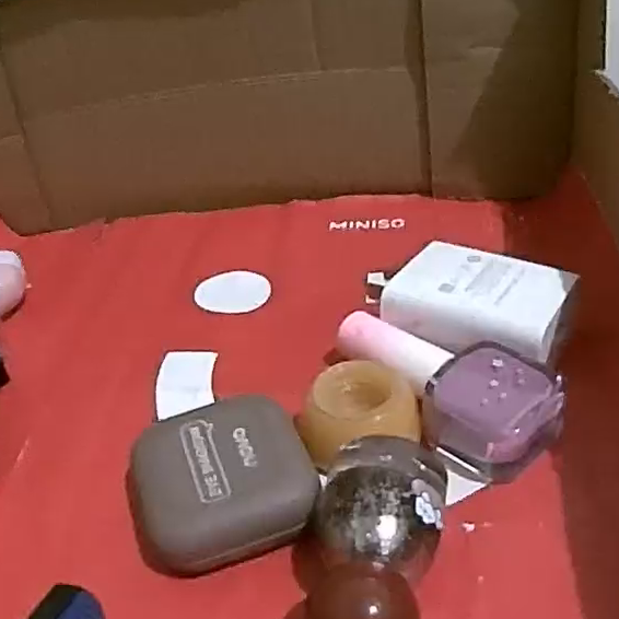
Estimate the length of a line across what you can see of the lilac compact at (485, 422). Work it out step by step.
Real size ≈ 3.7 cm
Edges: (462, 460), (525, 359)
Size in pixels = √((525 − 462)² + (460 − 359)²) = 119 px
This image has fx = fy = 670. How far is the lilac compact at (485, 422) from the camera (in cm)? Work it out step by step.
Distance from the camera = focal length × real size / size in pixels = 670 × 3.7 / 119 = 20.8 cm
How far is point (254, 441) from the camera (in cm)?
18.4
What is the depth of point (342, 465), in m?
0.170
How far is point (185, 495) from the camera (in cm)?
17.0
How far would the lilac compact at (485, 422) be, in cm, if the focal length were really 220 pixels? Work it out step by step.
Distance from the camera = focal length × real size / size in pixels = 220 × 3.7 / 119 = 6.8 cm
